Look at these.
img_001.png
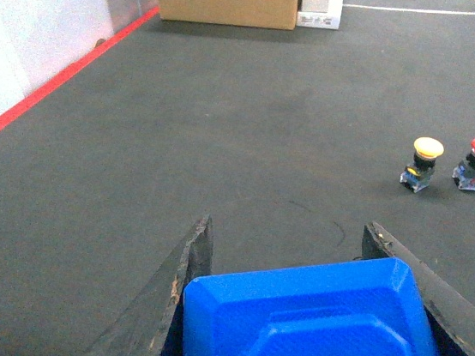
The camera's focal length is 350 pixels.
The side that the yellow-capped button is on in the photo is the right.
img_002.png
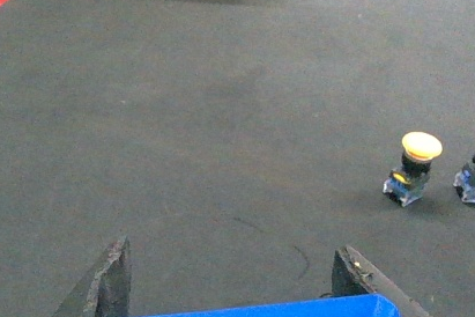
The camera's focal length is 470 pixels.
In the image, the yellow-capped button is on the right.
